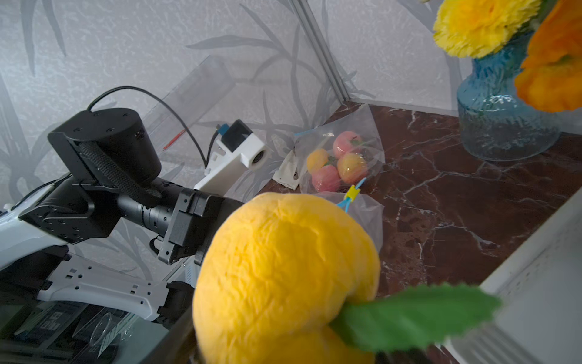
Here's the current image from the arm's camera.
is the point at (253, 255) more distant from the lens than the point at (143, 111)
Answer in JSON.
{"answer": false}

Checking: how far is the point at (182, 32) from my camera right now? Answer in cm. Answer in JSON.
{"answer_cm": 55.4}

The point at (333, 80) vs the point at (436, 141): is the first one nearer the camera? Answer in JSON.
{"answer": false}

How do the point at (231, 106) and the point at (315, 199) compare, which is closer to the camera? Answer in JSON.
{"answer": "point at (315, 199)"}

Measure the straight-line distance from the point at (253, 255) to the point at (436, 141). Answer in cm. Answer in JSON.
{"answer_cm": 54.2}

